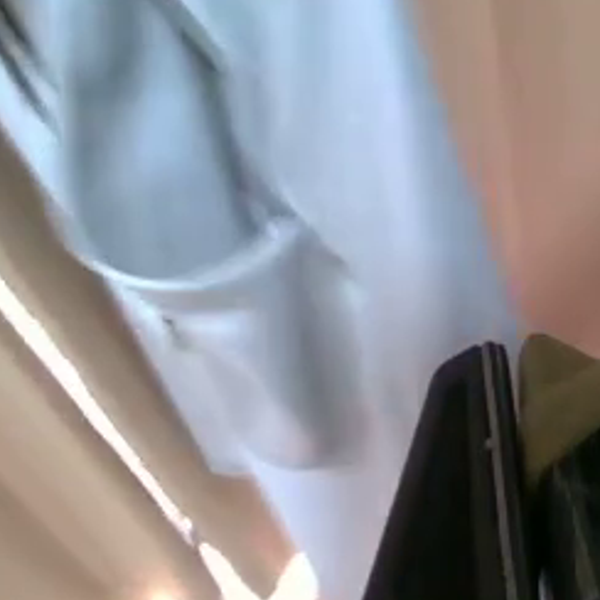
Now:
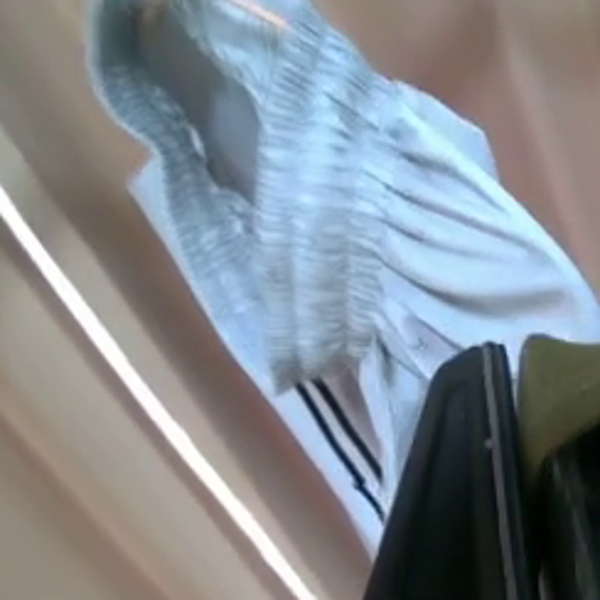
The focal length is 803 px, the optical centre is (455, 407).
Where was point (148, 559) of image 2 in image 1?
out of view
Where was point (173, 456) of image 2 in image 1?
out of view
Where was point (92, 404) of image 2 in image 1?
out of view
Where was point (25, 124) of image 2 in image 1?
out of view
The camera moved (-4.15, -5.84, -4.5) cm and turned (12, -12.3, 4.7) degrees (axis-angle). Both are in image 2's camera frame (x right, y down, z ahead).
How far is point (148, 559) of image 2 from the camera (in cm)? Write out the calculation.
In image 1: out of view, so can't triangulate
Depth: about 62.0 cm
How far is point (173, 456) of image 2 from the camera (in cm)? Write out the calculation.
In image 1: out of view, so can't triangulate
Depth: about 59.1 cm
